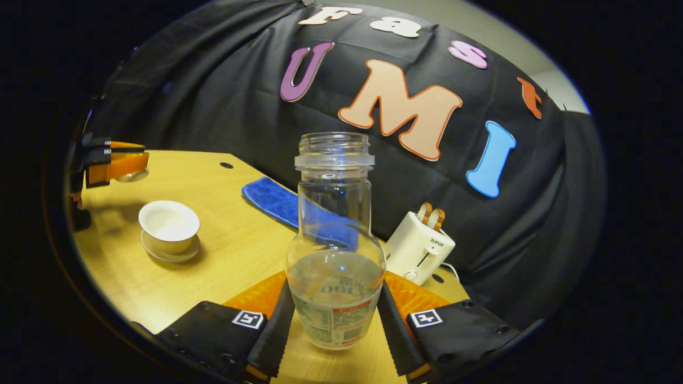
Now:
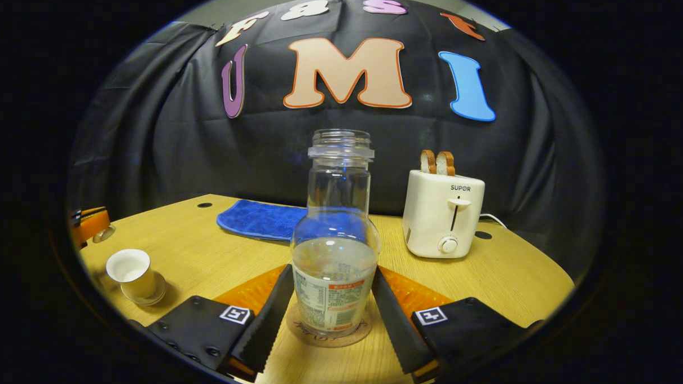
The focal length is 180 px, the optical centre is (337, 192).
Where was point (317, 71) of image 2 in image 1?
[378, 98]
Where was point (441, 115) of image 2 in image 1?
[455, 178]
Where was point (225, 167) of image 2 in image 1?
[258, 141]
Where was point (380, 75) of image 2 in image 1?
[426, 125]
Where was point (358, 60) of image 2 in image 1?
[417, 103]
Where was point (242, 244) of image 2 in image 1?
[259, 220]
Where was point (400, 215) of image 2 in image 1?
[384, 239]
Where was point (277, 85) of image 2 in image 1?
[338, 92]
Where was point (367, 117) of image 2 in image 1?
[398, 156]
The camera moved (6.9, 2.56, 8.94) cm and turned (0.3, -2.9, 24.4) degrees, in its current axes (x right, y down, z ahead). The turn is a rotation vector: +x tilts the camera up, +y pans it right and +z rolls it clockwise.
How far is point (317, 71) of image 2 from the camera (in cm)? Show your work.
Match in image 1: (378, 98)
Lens distortion: too large to triangulate
Depth by eye ~ 43.6 cm
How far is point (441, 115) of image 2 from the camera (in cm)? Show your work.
Match in image 1: (455, 178)
Lens distortion: too large to triangulate
Depth by eye ~ 39.8 cm
